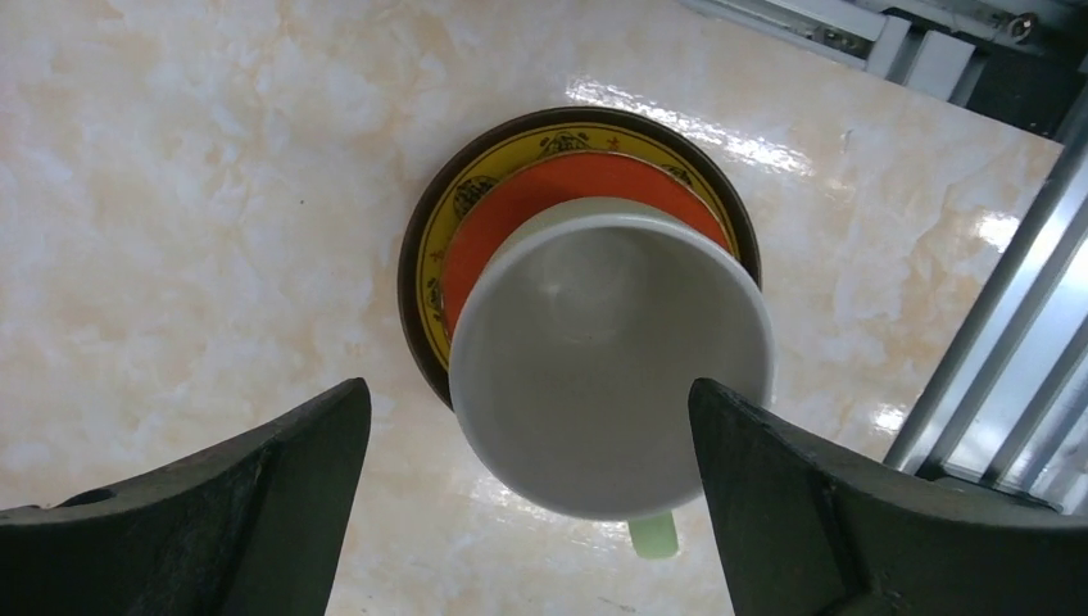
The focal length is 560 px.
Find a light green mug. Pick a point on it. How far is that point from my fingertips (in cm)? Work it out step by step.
Where the fingertips would meet: pixel (529, 388), depth ≈ 14.9 cm
Light green mug: pixel (569, 410), depth ≈ 17.0 cm
Forward = object depth − fingertip depth = 17.0 − 14.9 = 2.1 cm
Right of the fingertips ≈ 1.1 cm
Down from the fingertips ≈ 0.9 cm
Distance = √(forward² + right² + down²) = √(2.1² + 1.1² + 0.9²) = 2.5 cm
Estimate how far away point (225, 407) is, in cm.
27.2
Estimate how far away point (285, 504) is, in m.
0.097
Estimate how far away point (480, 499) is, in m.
0.282
